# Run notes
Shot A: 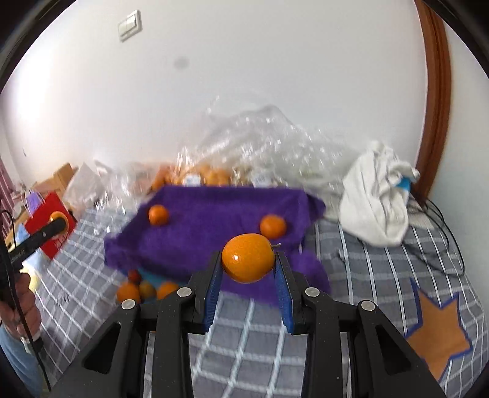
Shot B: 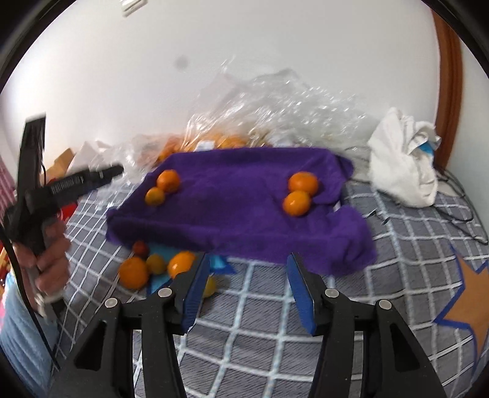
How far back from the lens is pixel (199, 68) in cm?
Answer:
About 36.2 centimetres from the camera.
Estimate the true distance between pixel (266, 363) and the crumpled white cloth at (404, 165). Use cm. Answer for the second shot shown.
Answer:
Roughly 29.1 centimetres in a straight line.
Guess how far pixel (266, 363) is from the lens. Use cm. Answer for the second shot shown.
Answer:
Roughly 11.9 centimetres from the viewpoint.
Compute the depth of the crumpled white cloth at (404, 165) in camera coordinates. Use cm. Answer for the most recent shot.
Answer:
It's 19.5 centimetres away.
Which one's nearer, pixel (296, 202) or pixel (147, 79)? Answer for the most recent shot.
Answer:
Closer: pixel (296, 202)
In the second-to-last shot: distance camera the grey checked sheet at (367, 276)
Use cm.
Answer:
22.0 centimetres.
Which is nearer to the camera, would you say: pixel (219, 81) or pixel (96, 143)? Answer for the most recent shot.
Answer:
It's pixel (219, 81).
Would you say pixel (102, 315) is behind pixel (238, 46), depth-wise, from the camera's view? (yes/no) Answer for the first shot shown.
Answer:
no
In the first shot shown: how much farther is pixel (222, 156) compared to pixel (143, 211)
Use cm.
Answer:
Pixel (222, 156) is farther by 10.4 centimetres.
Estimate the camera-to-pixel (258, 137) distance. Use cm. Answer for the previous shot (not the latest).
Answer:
It's about 43.5 centimetres away.
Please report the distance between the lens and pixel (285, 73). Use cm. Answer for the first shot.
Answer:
Around 34.2 centimetres.
